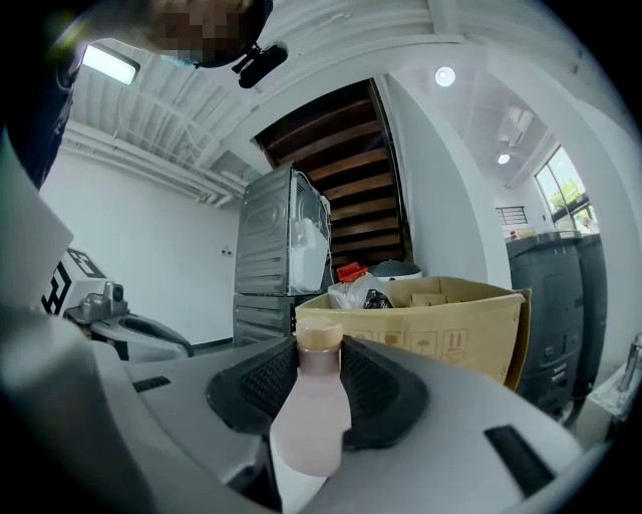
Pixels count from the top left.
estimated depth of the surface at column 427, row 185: 86.6 centimetres
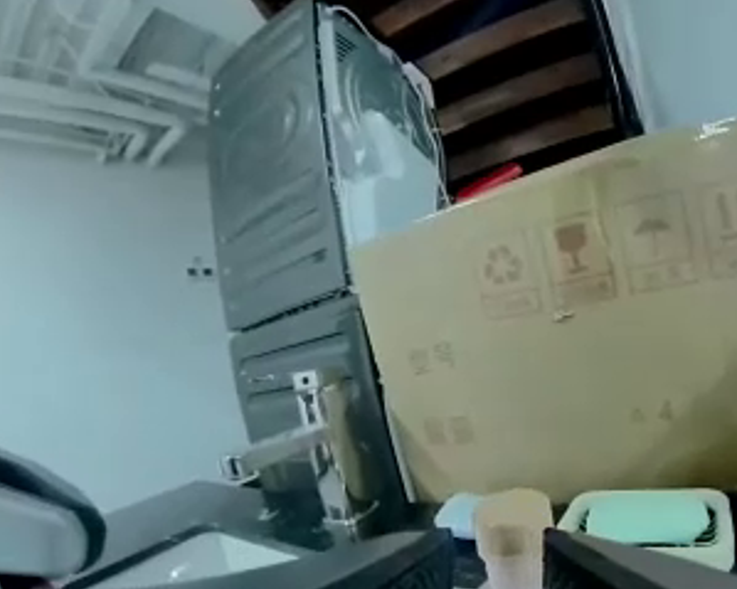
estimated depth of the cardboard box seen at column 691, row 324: 20.0 centimetres
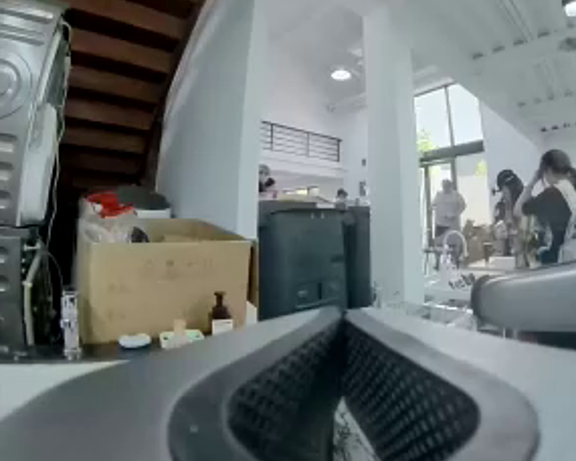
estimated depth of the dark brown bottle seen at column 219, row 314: 97.9 centimetres
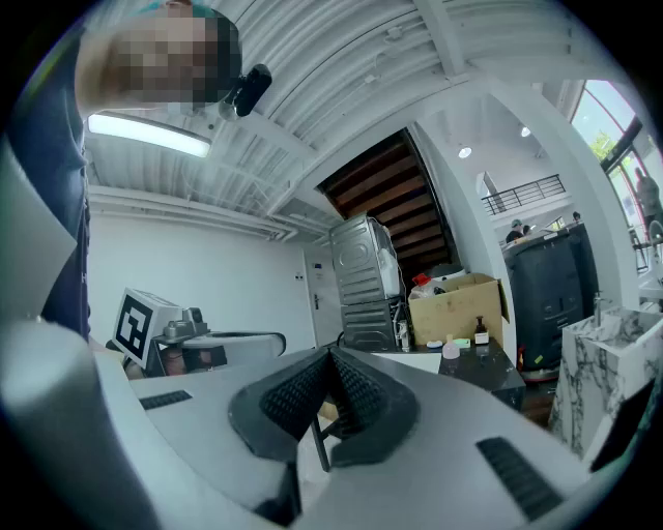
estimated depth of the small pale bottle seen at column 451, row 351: 55.0 centimetres
